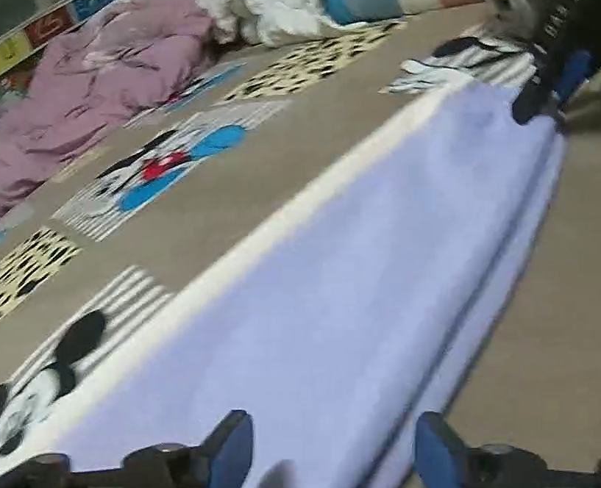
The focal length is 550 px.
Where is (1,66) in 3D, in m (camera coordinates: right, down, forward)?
(-0.871, -0.533, 1.371)

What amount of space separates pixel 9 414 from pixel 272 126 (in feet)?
1.344

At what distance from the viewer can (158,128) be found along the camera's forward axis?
96.6cm

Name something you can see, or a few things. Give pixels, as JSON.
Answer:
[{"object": "lilac garment", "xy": [331, 332]}]

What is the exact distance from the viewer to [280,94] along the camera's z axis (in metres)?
0.724

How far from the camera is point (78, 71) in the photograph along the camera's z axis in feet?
4.441

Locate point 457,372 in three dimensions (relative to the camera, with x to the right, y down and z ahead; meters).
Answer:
(0.059, 0.048, 0.198)

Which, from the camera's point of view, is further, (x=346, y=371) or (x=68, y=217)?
(x=68, y=217)

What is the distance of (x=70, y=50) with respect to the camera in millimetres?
1388

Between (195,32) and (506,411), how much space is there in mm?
1321

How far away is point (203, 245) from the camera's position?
413 millimetres

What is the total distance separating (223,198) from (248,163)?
7.0cm

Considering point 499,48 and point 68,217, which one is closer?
point 499,48

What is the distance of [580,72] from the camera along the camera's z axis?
0.907ft

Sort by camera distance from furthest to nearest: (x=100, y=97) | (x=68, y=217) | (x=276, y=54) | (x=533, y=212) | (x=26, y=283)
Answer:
(x=100, y=97) → (x=276, y=54) → (x=68, y=217) → (x=26, y=283) → (x=533, y=212)

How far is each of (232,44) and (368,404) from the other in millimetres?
1355

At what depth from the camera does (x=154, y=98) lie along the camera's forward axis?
4.048 ft

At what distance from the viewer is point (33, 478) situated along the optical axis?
0.083 meters
